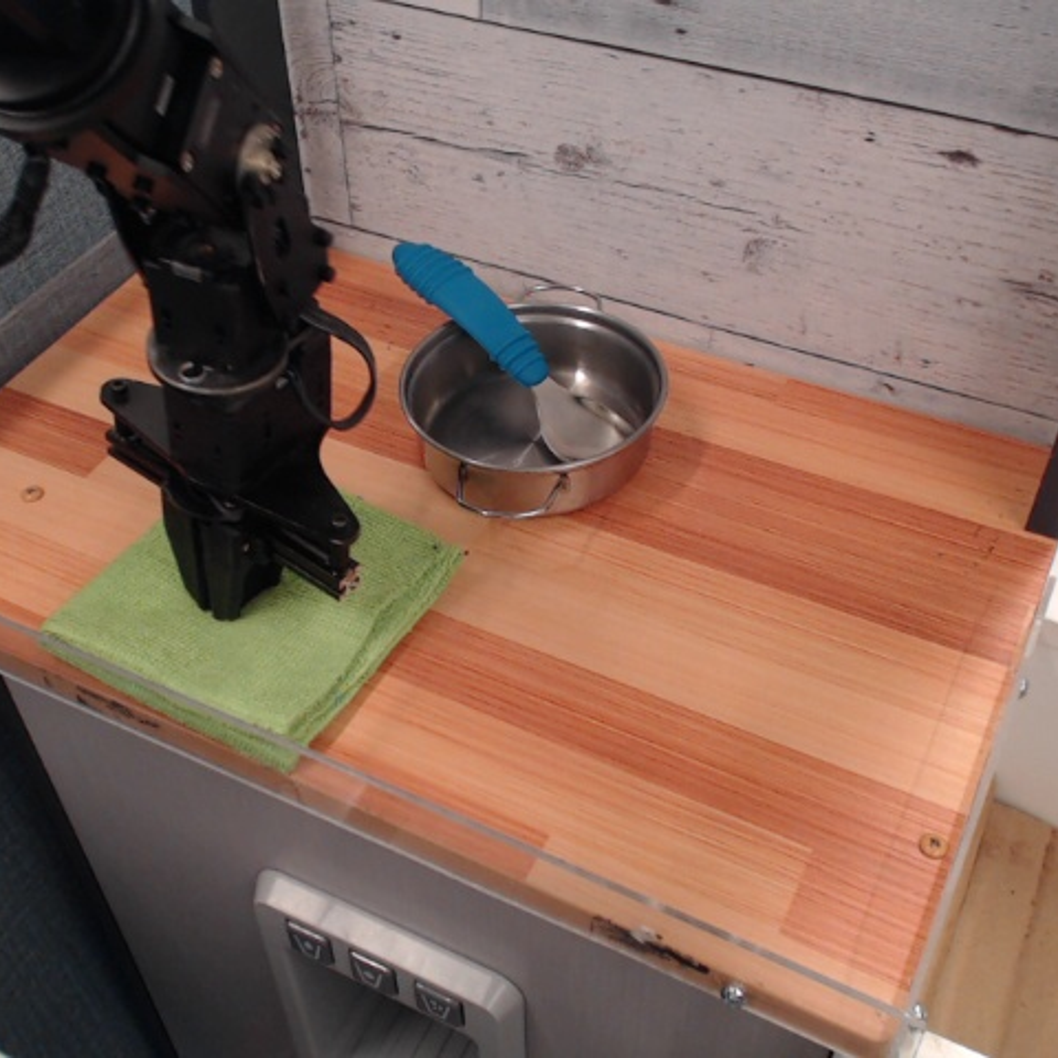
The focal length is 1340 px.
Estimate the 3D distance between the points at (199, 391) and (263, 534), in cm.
6.3
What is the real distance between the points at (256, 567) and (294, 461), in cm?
3.7
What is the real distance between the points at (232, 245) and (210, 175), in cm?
4.9
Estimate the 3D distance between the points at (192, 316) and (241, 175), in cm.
5.3
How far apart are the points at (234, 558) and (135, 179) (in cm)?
14.5
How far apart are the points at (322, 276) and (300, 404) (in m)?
0.043
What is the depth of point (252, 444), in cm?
40.0
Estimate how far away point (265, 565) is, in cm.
43.1
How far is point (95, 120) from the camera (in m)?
0.268
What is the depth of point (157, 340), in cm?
37.9
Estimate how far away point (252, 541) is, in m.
0.417
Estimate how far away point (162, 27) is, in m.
0.262
